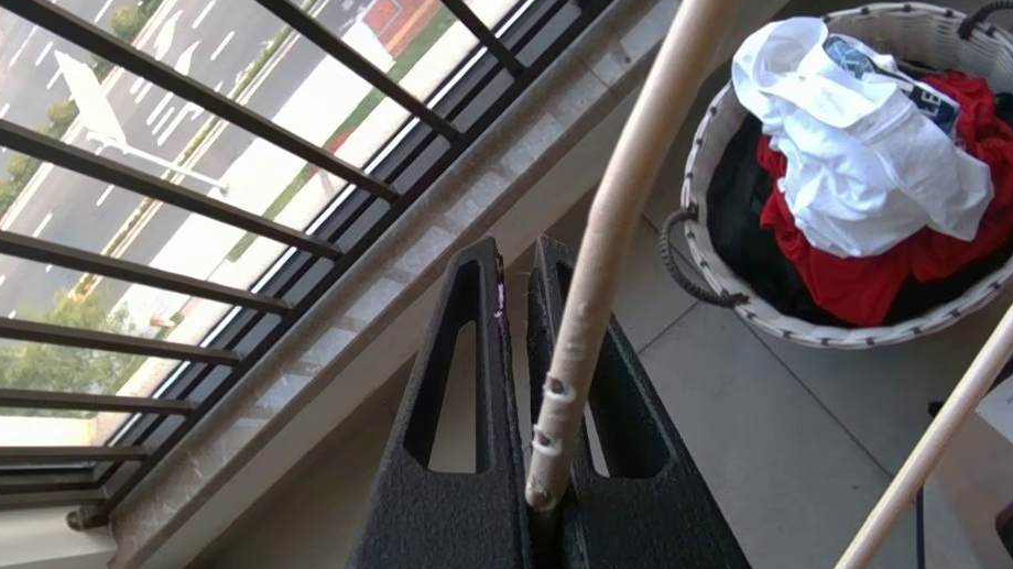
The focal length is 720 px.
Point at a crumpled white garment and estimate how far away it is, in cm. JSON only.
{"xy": [858, 150], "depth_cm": 66.0}
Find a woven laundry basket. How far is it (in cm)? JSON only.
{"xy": [891, 331], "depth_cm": 75.2}
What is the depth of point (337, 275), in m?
1.140
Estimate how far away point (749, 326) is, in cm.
110.8
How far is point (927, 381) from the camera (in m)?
0.990
